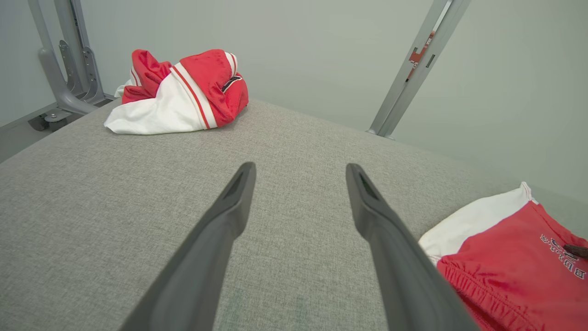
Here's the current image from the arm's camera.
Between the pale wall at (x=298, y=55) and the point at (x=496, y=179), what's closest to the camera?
The point at (x=496, y=179)
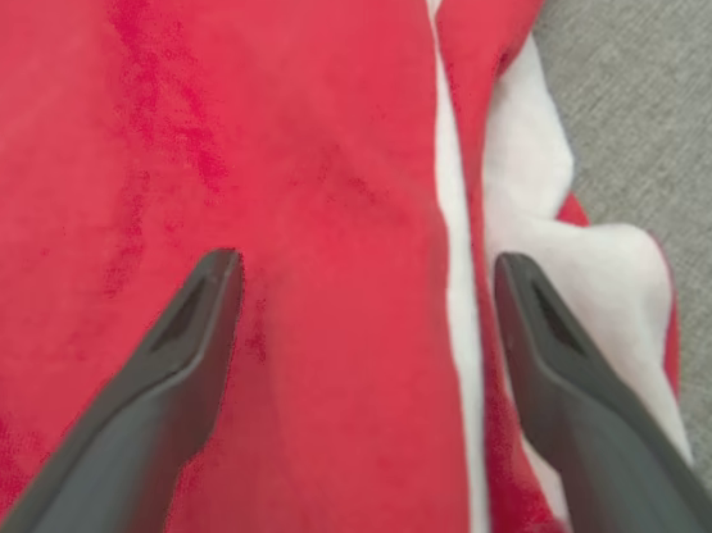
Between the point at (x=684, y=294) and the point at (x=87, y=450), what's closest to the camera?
The point at (x=87, y=450)
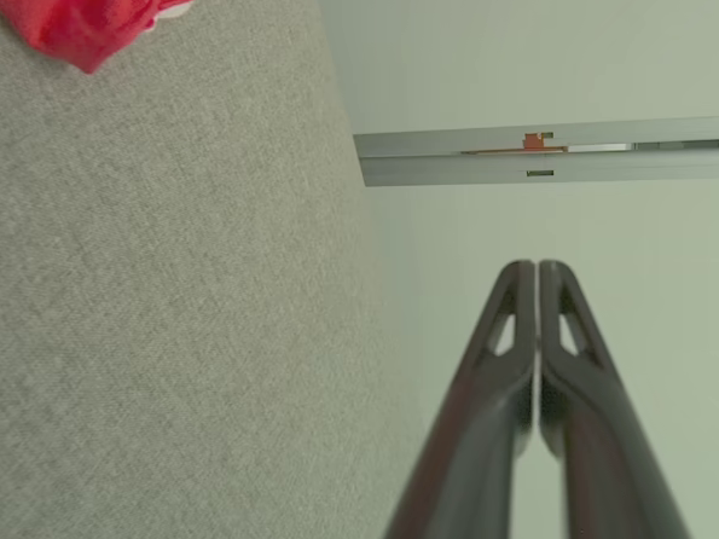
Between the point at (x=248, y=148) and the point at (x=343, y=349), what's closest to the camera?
The point at (x=248, y=148)
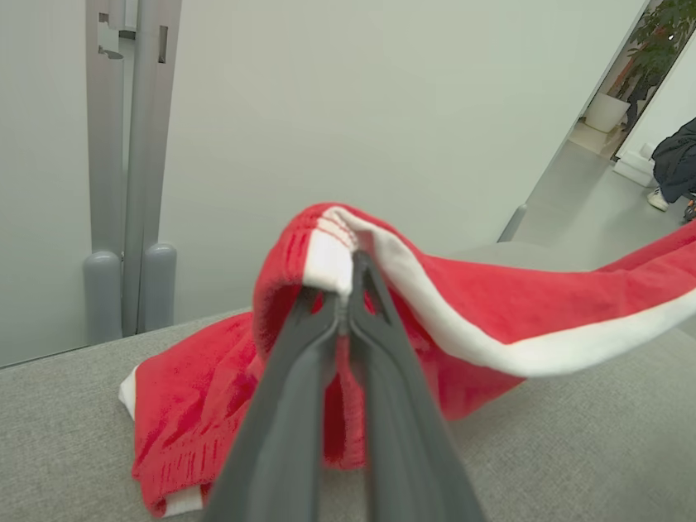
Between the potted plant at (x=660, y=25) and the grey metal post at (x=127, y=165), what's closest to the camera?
The grey metal post
